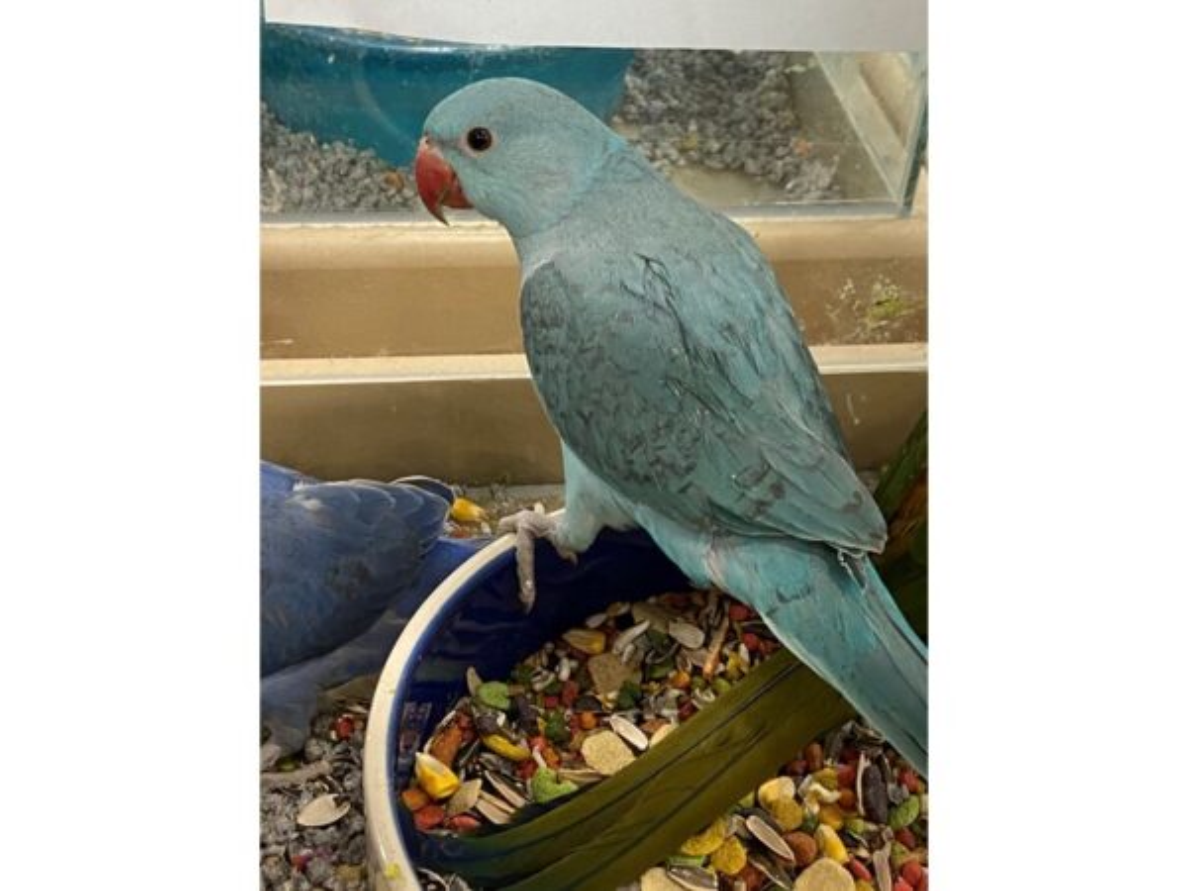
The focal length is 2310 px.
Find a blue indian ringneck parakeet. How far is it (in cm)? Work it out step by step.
Pixel: (678, 389)
Endpoints: (470, 86), (921, 769)
Apparent size = sqrt((921 - 470)**2 + (769 - 86)**2) = 818 px
Physical size ~ 26.5 cm
Distance = focal length * physical size / apparent size = 2310 * 26.5 / 818 = 74.8 cm
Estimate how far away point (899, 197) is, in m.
0.827
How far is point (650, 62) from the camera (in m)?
0.782
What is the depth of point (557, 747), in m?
0.757
